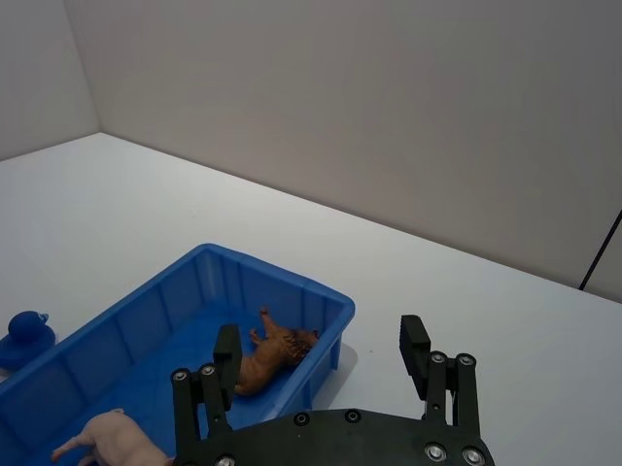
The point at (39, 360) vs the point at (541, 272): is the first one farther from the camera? no
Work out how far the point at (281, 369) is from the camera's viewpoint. From where the picture was taken, the point at (281, 369) is about 13.6 in away.
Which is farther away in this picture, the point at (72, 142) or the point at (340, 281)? Of the point at (72, 142) and the point at (340, 281), the one sitting further away is the point at (72, 142).
